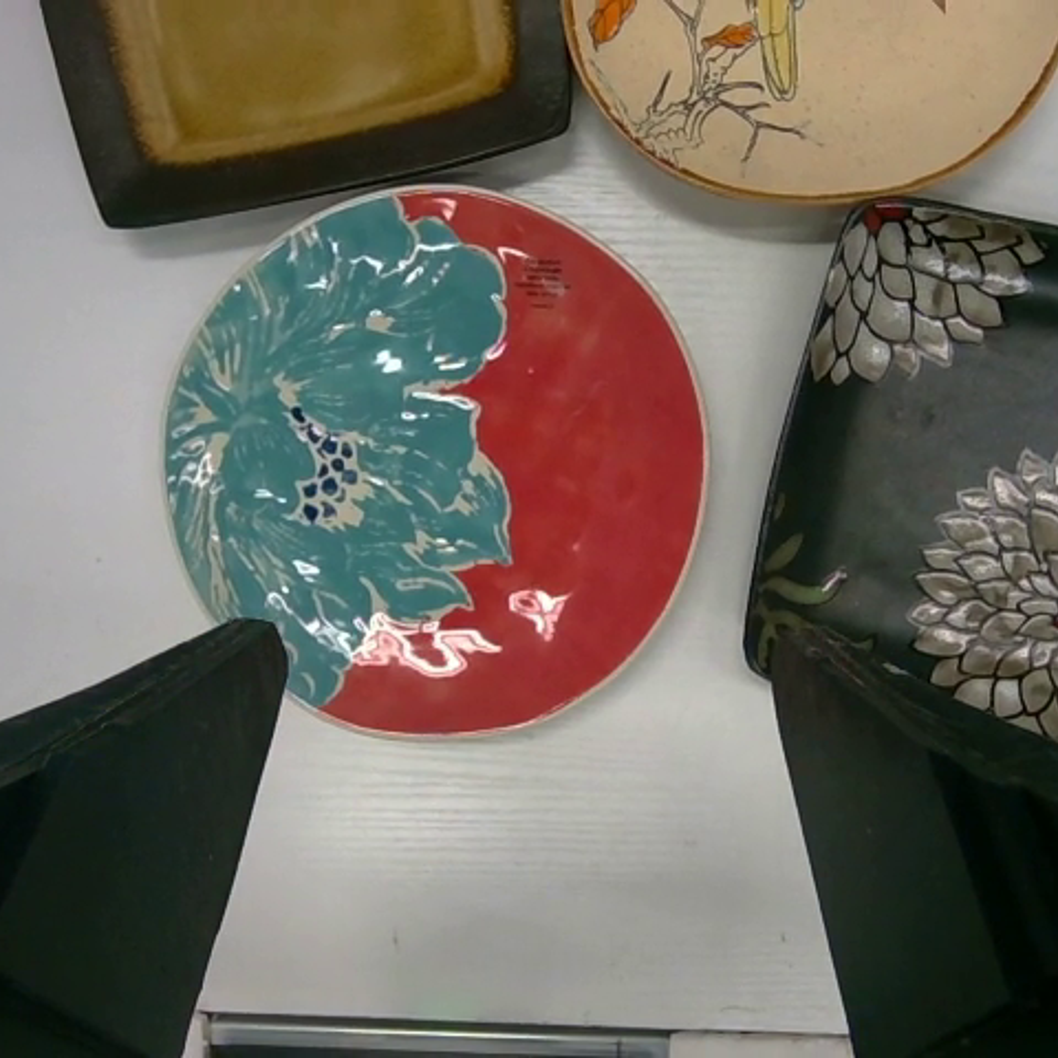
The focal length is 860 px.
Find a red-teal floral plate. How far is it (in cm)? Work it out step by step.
Pixel: (523, 441)
Edge pixels: (435, 188), (435, 735)
Span in pixels = 735 - 188 = 547 px
Real span ~ 21.2 cm
Distance = focal length * real span / span in pixels = 860 * 21.2 / 547 = 33.3 cm
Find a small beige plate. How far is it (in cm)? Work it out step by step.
Pixel: (851, 91)
Edge pixels: (596, 102), (1034, 102)
Span in pixels = 1034 - 596 = 438 px
Real span ~ 16.3 cm
Distance = focal length * real span / span in pixels = 860 * 16.3 / 438 = 32.0 cm
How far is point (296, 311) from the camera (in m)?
0.34
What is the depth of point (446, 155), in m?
0.33
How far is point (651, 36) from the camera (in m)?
0.34
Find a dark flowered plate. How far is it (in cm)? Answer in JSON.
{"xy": [1028, 508], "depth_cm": 34.1}
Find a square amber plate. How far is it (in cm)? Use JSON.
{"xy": [303, 76], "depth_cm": 34.4}
